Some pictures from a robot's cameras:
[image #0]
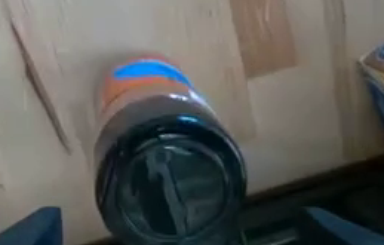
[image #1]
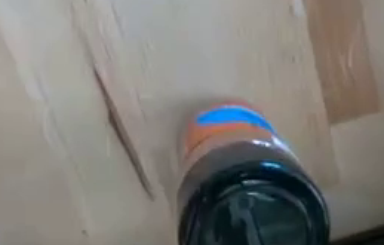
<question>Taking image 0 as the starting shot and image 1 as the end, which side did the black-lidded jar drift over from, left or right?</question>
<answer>left</answer>
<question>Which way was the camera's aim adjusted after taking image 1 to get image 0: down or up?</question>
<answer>down</answer>
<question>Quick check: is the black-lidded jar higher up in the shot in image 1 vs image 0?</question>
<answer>no</answer>
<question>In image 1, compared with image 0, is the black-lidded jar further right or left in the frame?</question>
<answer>right</answer>
